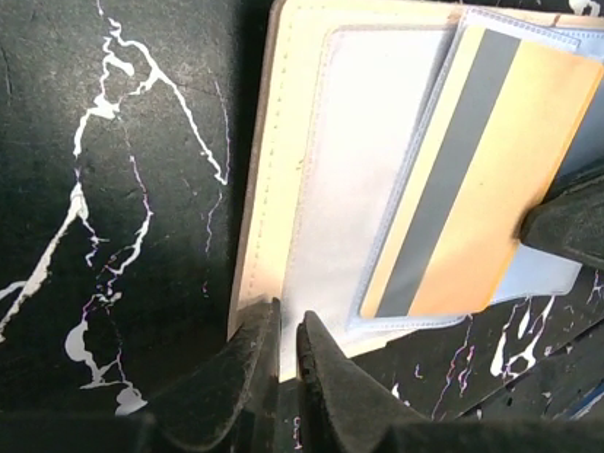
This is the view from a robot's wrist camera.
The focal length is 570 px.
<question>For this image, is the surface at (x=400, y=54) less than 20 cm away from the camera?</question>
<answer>Yep</answer>
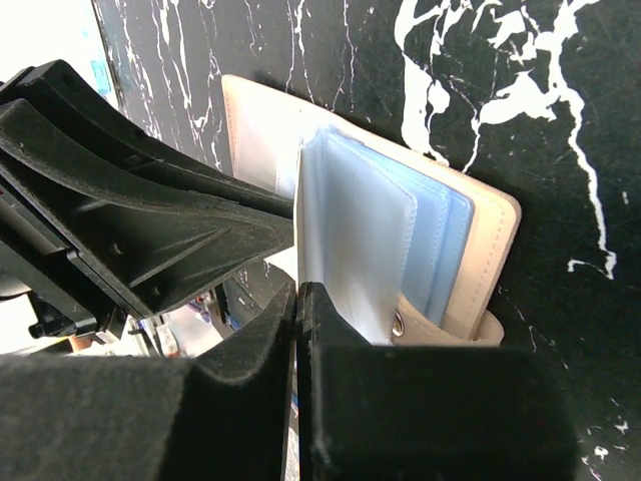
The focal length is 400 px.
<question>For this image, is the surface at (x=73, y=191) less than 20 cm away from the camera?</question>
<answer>Yep</answer>
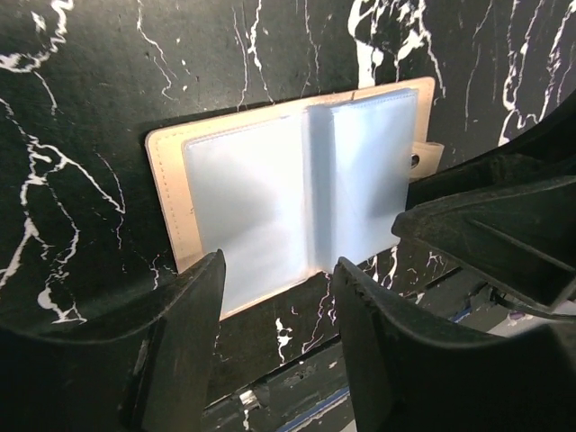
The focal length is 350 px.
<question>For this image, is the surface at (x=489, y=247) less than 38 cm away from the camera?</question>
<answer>Yep</answer>
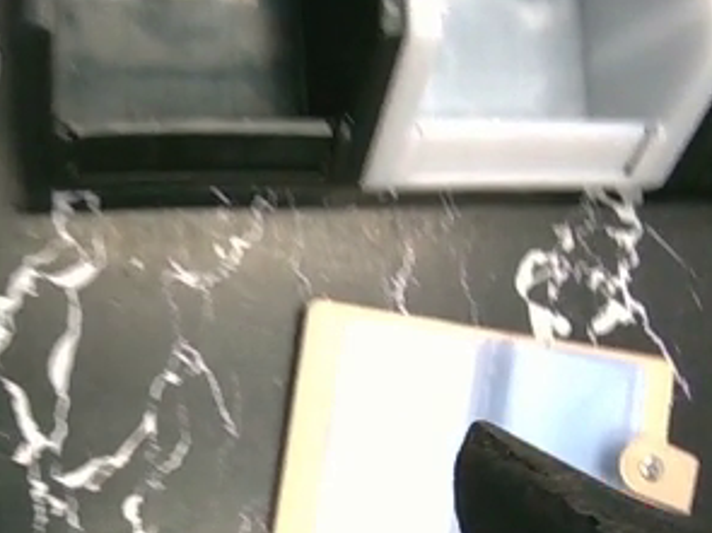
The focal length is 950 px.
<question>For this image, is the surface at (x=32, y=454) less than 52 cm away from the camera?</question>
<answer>Yep</answer>
